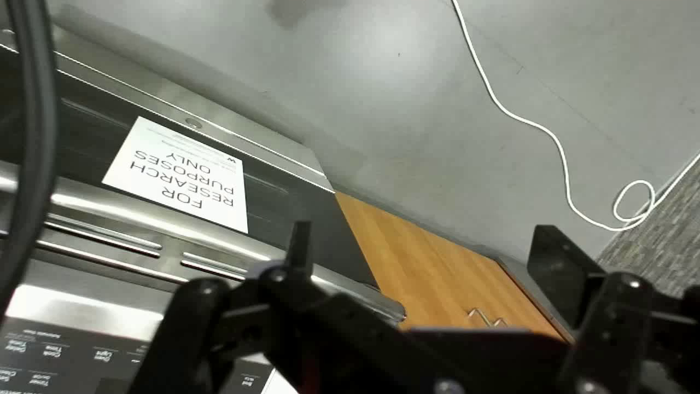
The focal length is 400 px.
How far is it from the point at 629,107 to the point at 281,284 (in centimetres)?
190.8

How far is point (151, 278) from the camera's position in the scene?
0.45 metres

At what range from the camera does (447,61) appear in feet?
4.38

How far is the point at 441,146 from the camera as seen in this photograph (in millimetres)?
1484

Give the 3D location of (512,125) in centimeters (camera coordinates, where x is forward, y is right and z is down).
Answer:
(150.7, 60.7, -27.0)

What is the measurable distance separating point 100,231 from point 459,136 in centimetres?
125.5

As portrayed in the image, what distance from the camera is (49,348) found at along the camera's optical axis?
0.34 meters

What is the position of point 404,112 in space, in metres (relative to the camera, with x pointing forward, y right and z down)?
(1.386, 0.188, -0.294)

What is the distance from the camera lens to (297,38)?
1.18 metres

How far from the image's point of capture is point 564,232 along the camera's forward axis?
1852mm

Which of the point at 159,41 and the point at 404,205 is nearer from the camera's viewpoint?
the point at 159,41

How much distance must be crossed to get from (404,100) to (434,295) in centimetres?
65.7

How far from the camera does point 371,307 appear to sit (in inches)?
24.17

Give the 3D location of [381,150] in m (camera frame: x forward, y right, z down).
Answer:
(1.435, 0.110, -0.169)

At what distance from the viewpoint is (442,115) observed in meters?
1.43

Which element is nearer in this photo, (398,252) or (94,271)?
(94,271)

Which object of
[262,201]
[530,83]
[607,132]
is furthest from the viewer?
[607,132]

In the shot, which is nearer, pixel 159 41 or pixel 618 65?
pixel 159 41

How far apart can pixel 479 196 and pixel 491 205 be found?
0.260ft

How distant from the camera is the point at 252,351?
0.12m

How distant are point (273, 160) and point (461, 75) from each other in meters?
0.75

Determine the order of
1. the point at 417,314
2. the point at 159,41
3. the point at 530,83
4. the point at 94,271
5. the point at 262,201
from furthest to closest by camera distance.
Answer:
the point at 530,83
the point at 159,41
the point at 417,314
the point at 262,201
the point at 94,271

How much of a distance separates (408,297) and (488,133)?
79.4 cm
